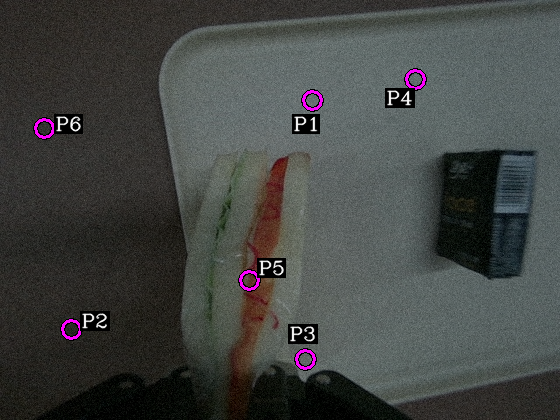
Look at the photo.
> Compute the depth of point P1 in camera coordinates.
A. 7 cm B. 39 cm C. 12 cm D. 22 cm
D.
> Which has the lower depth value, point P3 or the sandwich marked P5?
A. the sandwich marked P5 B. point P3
A.
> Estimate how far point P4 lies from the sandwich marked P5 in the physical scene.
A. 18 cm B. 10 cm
A.
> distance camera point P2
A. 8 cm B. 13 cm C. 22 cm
C.
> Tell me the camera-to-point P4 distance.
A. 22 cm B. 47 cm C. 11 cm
A.
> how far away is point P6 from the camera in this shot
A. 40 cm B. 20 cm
B.
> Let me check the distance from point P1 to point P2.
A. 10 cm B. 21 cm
B.
